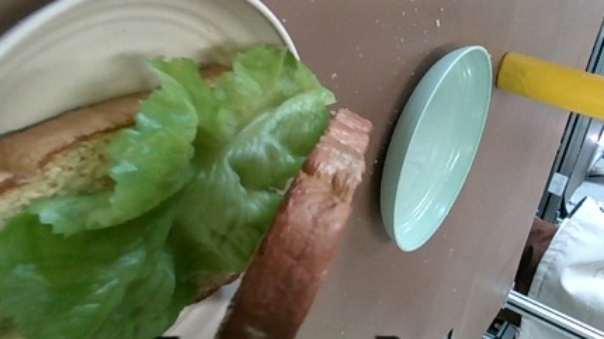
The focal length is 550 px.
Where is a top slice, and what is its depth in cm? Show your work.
Position in the image: (278, 291)
Opposite edges: (241, 287), (305, 318)
Apparent span = √((305 - 241)² + (318 - 287)²) = 71 px
True span ≈ 2.1 cm
Depth = focal length × true span / apparent span = 550 × 2.1 / 71 = 16.3 cm
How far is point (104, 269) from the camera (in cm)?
18.6
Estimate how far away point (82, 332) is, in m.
0.19
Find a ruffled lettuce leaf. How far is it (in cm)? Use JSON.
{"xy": [160, 207], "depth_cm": 20.1}
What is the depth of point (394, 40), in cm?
40.1
